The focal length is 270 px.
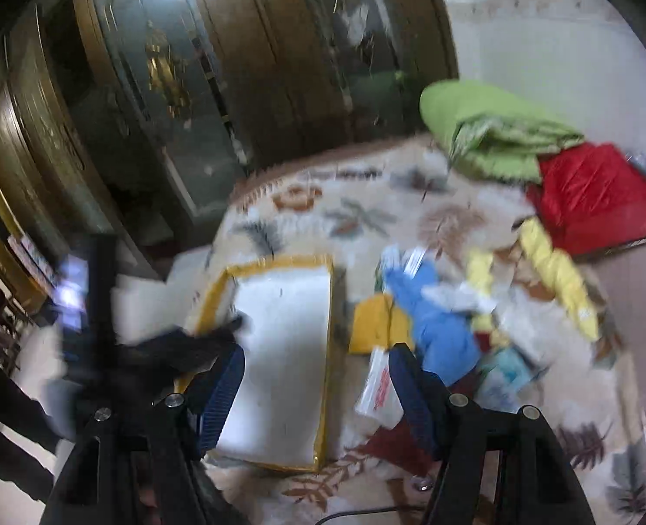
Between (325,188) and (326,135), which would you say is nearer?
(325,188)

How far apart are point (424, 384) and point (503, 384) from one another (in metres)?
0.21

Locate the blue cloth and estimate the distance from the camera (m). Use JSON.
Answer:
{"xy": [437, 322], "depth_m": 0.252}

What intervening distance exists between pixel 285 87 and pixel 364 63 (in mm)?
338

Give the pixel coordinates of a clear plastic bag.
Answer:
(381, 391)

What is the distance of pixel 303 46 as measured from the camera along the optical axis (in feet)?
2.63

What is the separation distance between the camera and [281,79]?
0.89 meters

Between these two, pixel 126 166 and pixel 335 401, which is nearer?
pixel 335 401

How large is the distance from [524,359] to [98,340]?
0.38 m

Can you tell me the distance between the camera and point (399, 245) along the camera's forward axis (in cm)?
42.7

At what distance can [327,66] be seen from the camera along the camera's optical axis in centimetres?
86.4

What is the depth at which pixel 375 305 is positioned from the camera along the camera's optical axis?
318 mm

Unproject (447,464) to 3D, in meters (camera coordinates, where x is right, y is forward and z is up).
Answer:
(0.031, 0.047, -0.049)

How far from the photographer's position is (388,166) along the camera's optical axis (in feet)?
2.04

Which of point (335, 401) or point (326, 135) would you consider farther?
point (326, 135)

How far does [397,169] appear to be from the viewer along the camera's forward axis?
0.60 m

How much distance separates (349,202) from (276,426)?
0.43 meters

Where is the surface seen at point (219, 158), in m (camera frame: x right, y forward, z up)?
(-0.476, 1.117, 0.489)

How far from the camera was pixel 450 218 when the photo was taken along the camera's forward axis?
445 millimetres
